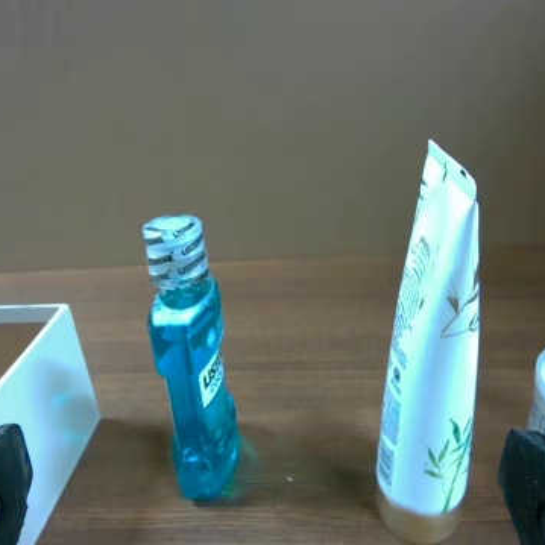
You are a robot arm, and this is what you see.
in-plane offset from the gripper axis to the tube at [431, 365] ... right by 67 mm and down by 56 mm
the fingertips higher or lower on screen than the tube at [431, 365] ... lower
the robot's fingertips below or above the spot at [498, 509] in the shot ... above
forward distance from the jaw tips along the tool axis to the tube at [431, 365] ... 107 mm
